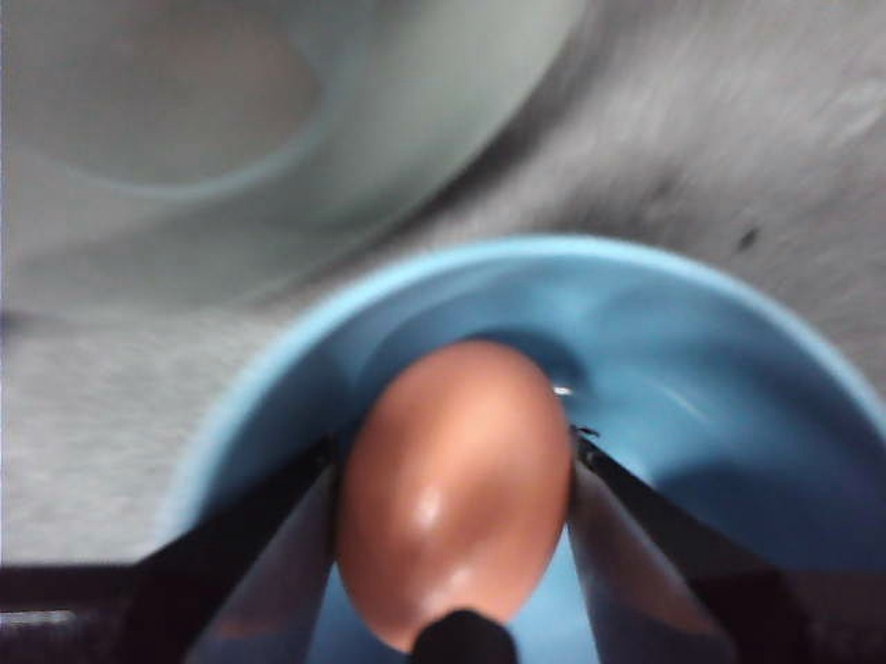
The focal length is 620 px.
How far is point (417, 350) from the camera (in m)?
0.122
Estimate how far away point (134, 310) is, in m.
0.153
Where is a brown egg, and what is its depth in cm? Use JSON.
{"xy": [453, 501], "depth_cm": 10.2}
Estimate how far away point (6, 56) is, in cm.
15.5
